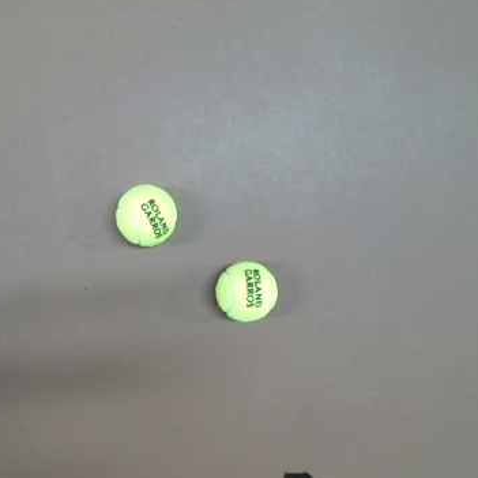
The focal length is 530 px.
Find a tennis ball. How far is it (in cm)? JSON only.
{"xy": [147, 214], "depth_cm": 56.9}
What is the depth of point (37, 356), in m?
0.66
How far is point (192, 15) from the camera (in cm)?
58.9
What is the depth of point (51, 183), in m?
0.62
